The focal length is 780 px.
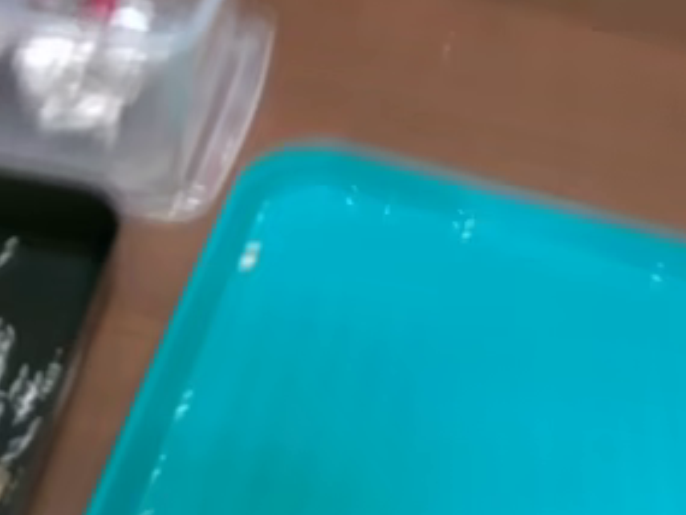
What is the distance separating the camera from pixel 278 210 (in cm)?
42.1

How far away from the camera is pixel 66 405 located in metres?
0.333

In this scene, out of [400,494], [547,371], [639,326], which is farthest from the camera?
[639,326]

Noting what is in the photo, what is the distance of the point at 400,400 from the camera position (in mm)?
351

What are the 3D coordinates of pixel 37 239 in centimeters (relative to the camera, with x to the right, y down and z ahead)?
(-13.9, -0.7, 38.3)

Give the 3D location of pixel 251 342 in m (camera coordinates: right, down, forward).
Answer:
(-0.040, 0.040, 0.362)

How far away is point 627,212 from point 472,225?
0.349 feet

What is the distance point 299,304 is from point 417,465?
0.099 metres

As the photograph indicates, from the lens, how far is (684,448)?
352 mm

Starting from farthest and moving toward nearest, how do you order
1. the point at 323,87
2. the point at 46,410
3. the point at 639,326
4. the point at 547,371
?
the point at 323,87 → the point at 639,326 → the point at 547,371 → the point at 46,410

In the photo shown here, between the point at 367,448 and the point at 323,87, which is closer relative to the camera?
the point at 367,448

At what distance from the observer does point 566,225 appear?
1.412ft

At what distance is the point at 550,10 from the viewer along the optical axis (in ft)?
2.026

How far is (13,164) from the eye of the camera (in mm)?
409

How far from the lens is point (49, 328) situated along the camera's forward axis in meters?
0.354

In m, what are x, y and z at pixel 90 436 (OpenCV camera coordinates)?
(-0.100, 0.073, 0.326)

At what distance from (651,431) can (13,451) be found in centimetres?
27.7

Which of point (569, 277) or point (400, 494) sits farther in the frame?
point (569, 277)

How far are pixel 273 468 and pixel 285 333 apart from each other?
69mm

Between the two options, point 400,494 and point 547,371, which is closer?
point 400,494

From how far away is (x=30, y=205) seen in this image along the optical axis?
1.216ft

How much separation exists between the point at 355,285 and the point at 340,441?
89 millimetres

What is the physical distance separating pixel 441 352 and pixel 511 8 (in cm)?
34.9
